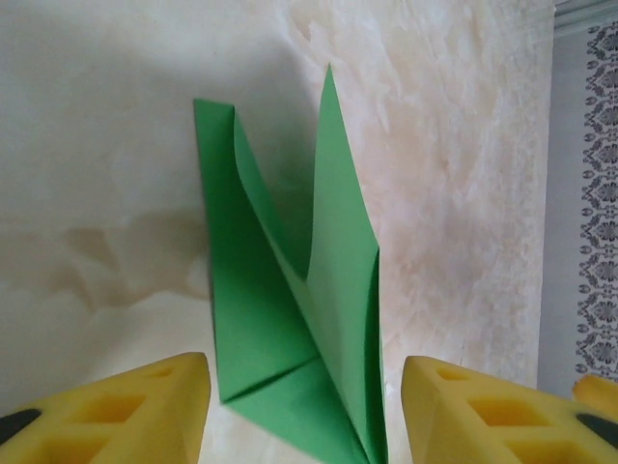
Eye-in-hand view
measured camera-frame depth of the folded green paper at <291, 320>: 15.0 centimetres
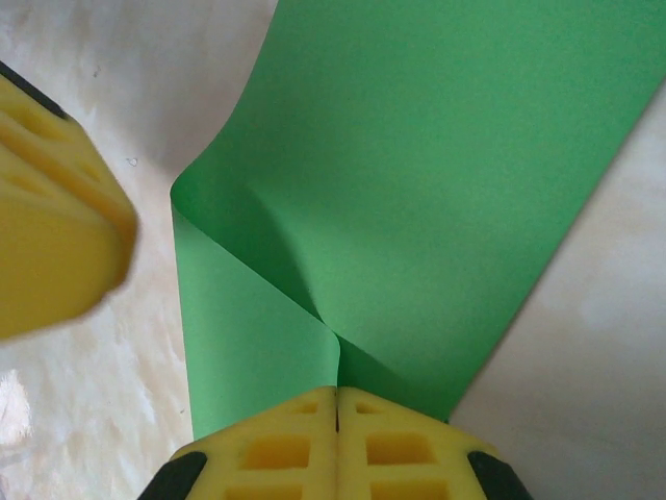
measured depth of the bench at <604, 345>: 6.9 centimetres
